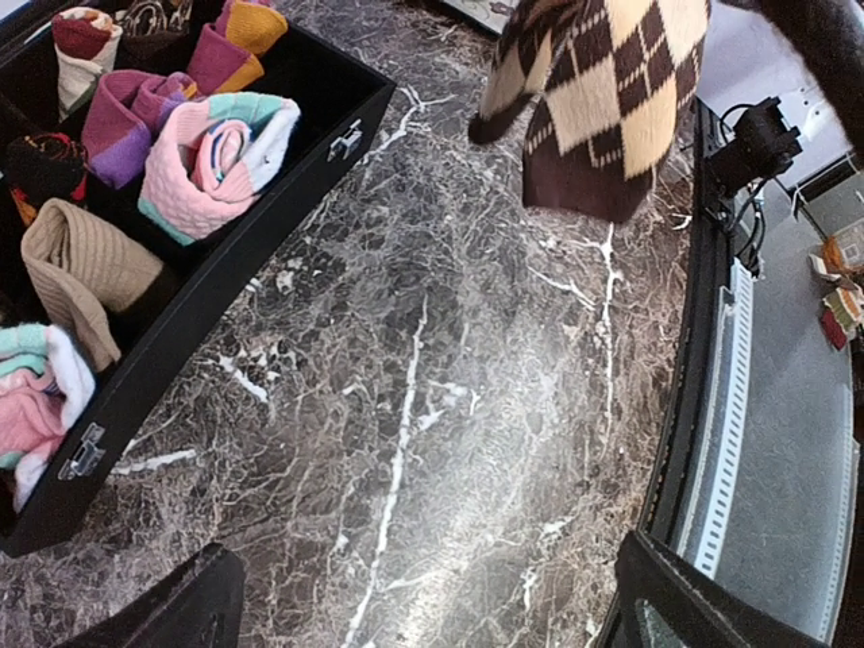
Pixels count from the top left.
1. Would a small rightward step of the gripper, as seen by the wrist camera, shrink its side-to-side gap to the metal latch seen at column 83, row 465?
no
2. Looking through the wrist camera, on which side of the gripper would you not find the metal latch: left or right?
right
